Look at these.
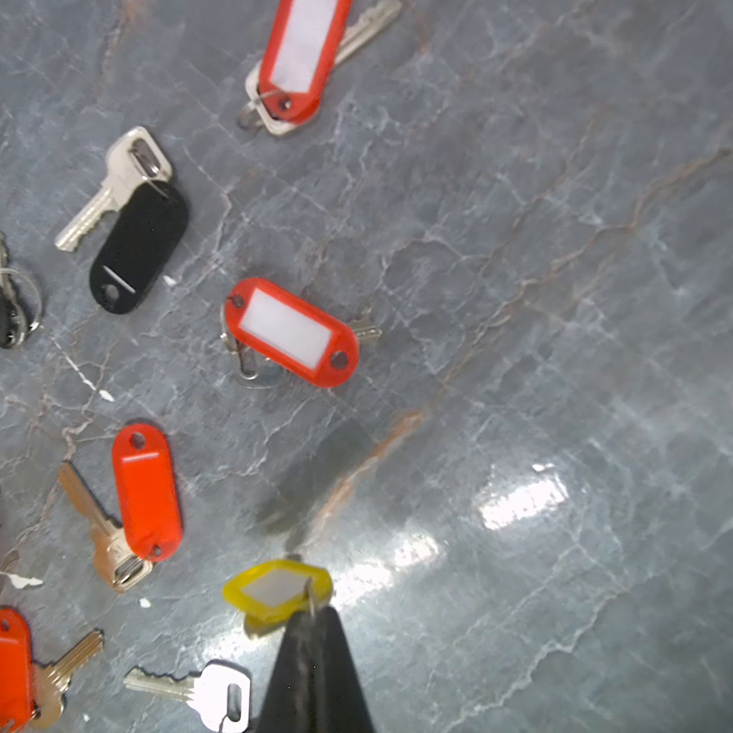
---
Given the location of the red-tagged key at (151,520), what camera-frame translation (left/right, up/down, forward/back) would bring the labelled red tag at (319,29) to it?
Left: 6.3 cm / down: 15.5 cm / forward: 2.4 cm

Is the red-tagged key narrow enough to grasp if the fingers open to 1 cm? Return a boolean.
False

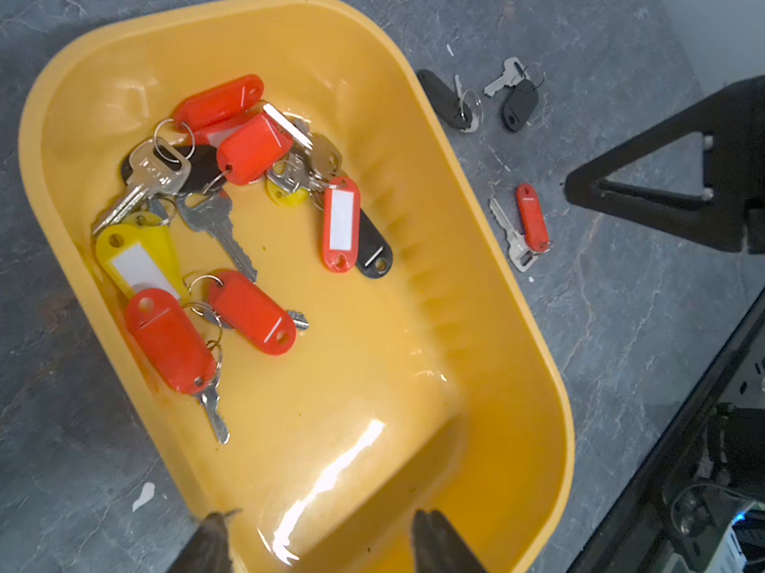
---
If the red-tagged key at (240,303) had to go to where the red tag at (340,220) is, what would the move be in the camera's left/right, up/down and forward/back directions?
Right: 4.9 cm / up: 4.1 cm / forward: 2.7 cm

